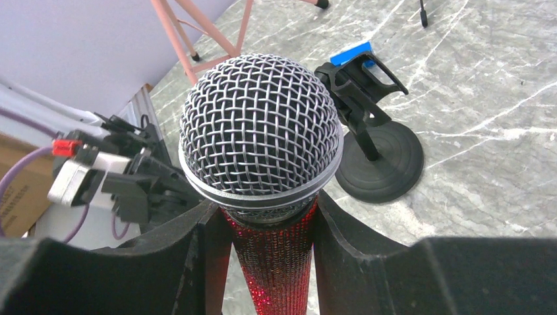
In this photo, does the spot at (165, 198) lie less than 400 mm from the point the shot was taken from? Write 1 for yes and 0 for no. 1
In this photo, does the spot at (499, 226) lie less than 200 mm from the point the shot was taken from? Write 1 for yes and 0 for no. 0
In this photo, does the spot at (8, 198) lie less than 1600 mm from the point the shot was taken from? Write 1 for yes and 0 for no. 1
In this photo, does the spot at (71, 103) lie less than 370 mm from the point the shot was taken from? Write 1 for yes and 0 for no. 0
